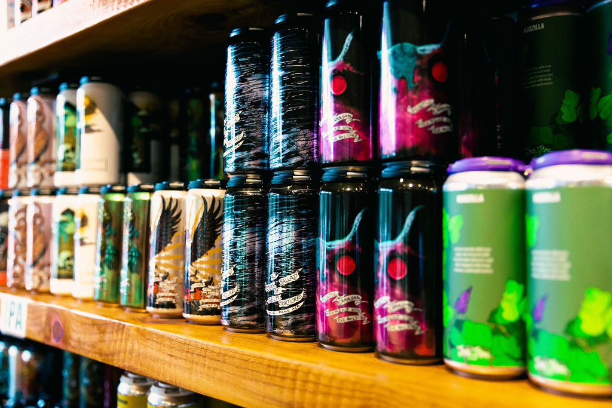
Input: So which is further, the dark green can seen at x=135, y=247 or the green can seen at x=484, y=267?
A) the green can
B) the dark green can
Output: B)
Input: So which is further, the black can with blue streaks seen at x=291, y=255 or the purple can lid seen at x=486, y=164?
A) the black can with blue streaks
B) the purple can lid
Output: A)
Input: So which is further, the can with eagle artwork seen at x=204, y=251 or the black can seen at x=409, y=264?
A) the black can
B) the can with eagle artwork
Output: B)
